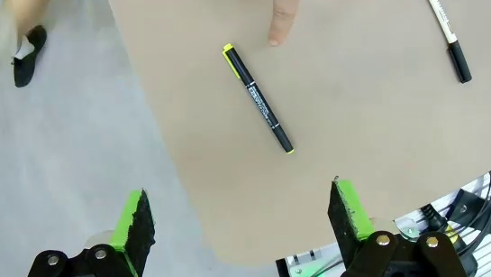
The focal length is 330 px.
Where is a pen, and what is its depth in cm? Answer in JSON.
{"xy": [229, 53], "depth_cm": 33.8}
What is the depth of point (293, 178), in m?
0.355
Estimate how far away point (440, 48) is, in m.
0.315
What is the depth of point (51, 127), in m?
1.374
